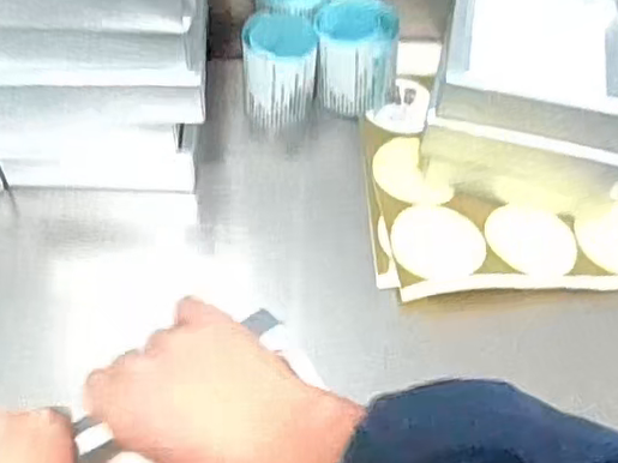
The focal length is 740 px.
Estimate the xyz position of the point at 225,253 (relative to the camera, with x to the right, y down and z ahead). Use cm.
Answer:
(-7.8, 2.1, 68.4)

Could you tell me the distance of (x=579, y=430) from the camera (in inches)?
10.97

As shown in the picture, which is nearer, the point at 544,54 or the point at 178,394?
the point at 178,394

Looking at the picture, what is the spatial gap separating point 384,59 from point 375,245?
17.2 centimetres

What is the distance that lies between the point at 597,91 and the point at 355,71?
21.1 cm

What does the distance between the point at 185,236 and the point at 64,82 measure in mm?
194

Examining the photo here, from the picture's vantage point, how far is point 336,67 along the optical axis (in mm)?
675

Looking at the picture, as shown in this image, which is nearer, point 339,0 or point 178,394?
point 178,394

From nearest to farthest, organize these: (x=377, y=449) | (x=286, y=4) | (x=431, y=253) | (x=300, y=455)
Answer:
(x=377, y=449) → (x=300, y=455) → (x=431, y=253) → (x=286, y=4)

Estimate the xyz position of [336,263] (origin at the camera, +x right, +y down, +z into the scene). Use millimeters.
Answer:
(24, 28, 652)

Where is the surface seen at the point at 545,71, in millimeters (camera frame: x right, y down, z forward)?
(222, -150, 696)

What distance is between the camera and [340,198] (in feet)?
2.238

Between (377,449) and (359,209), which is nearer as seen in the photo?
(377,449)

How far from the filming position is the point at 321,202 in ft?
2.253

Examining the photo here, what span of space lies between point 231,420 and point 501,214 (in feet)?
1.307

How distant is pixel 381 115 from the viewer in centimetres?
72.0

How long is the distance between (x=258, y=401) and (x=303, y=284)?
33.5 centimetres

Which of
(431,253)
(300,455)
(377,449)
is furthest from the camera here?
(431,253)

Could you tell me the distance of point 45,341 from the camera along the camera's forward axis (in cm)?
67.6

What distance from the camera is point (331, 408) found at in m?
0.323

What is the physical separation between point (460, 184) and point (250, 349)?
0.387 metres

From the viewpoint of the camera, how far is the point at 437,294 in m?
0.607

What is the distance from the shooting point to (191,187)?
25.63 inches
